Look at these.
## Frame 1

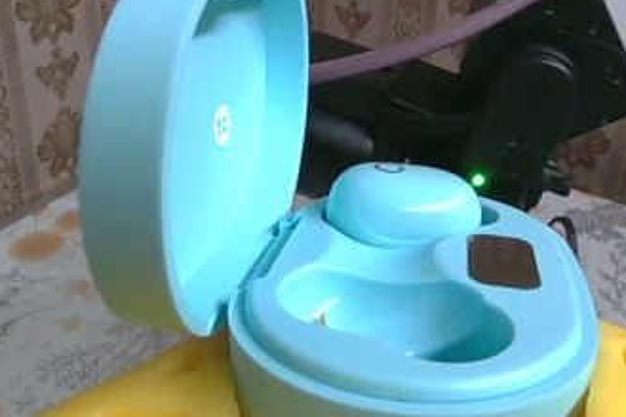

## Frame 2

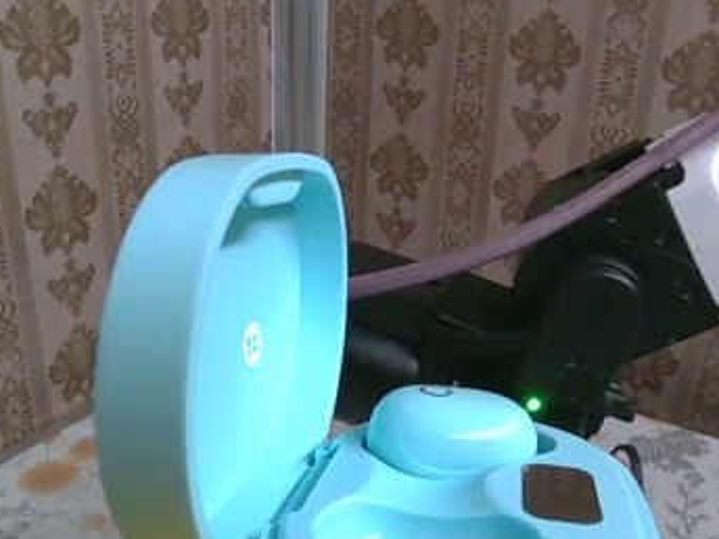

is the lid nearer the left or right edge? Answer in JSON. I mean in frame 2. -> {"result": "left"}
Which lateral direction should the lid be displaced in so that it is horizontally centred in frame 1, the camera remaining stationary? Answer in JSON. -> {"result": "right"}
